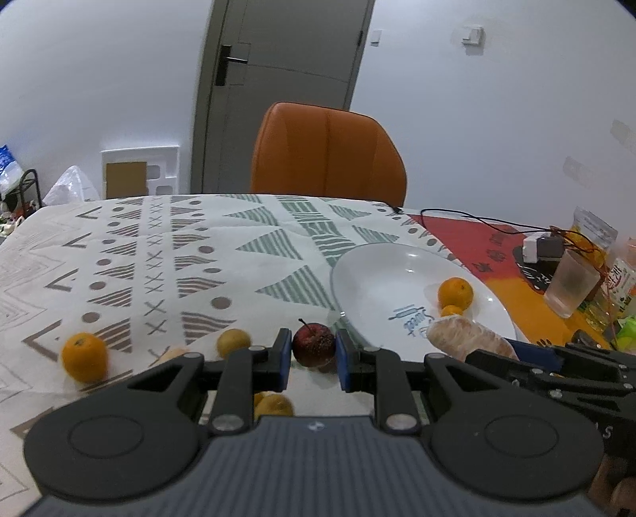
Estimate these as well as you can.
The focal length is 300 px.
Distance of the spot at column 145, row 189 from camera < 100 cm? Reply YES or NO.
NO.
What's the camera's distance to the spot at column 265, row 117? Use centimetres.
64.7 cm.
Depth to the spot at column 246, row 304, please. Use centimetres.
26.7 cm.
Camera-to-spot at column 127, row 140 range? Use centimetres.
124.7 cm.
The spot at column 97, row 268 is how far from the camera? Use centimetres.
25.7 cm.
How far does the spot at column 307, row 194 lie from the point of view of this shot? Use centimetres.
76.5 cm.
